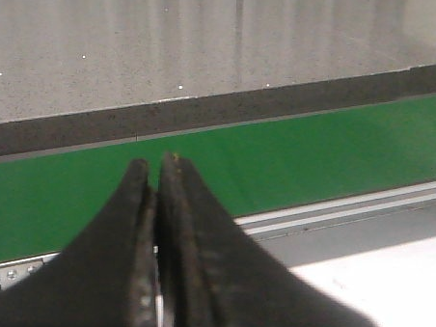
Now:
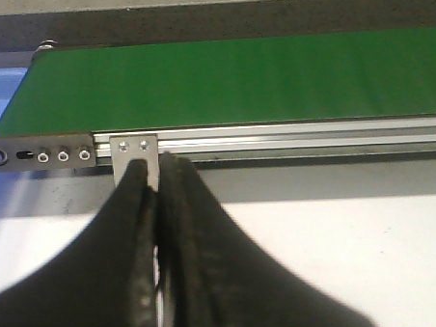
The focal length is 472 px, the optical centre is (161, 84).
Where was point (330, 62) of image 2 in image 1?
hidden
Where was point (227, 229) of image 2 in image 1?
on the gripper
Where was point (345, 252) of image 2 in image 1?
out of view
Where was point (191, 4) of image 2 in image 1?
[71, 113]
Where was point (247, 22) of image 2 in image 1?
[122, 125]
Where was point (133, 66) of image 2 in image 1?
[19, 183]
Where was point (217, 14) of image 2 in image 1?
[95, 120]
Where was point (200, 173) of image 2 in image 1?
hidden
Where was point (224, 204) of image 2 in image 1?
hidden
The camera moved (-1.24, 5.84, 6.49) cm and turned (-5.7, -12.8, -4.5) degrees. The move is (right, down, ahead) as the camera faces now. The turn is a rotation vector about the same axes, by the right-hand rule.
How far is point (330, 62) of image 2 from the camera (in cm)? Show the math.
Match in image 1: hidden, so can't triangulate
Depth by eye ≈ 40.5 cm
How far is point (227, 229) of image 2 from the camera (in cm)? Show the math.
Match in image 1: it moves with the camera, so can't triangulate
Depth by eye ≈ 8.3 cm
